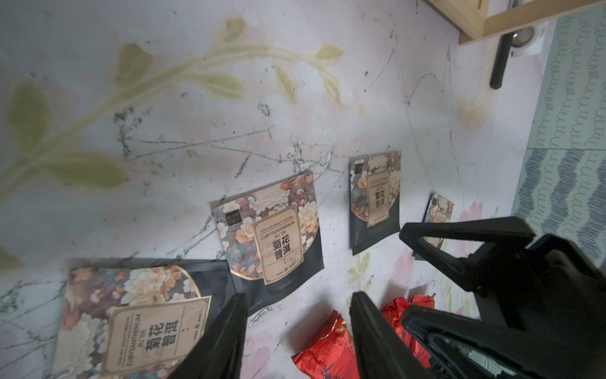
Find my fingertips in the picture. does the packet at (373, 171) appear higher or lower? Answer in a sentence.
In the picture, the packet at (373, 171) appears higher than the fingertips.

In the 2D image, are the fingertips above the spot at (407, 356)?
Yep.

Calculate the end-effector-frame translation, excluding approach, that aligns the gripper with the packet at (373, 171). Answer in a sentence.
Pointing the fingers straight at the packet at (373, 171) calls for a shift of 7.4 cm right and 0.3 cm up.

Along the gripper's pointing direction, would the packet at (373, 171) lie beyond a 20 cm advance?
Nope.

